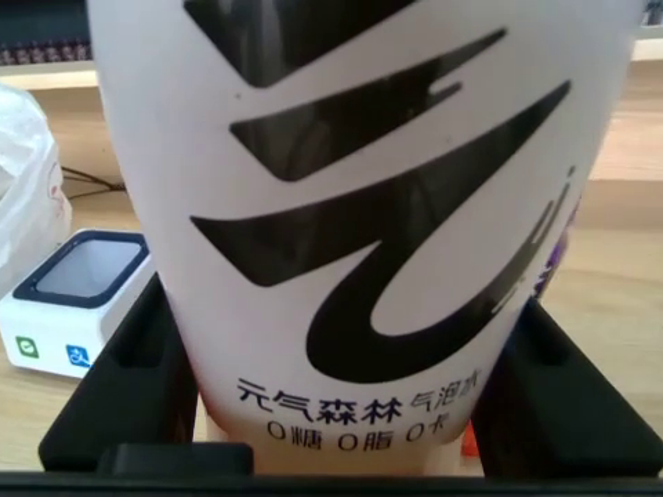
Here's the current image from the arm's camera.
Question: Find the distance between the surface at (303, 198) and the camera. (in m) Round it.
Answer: Approx. 0.05 metres.

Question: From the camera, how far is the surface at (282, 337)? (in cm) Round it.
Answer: Approx. 6 centimetres.

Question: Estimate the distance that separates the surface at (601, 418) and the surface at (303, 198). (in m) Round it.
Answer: Approx. 0.06 metres.

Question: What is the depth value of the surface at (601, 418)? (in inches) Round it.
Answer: Approx. 3 inches.

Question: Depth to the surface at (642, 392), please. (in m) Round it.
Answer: Approx. 0.31 metres.

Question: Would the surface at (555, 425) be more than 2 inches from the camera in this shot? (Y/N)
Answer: Y.

